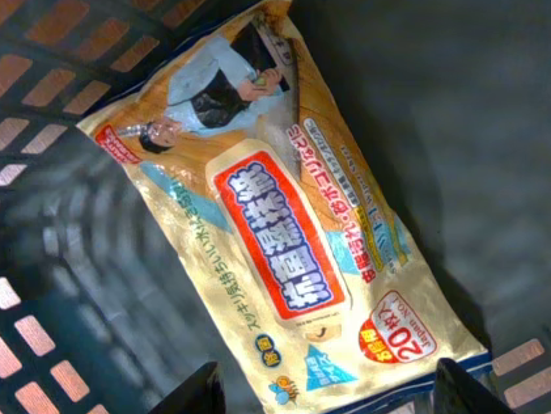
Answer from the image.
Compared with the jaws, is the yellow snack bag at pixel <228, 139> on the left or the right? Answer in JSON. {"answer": "left"}
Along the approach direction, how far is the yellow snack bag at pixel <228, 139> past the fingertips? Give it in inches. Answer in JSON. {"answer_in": 5}
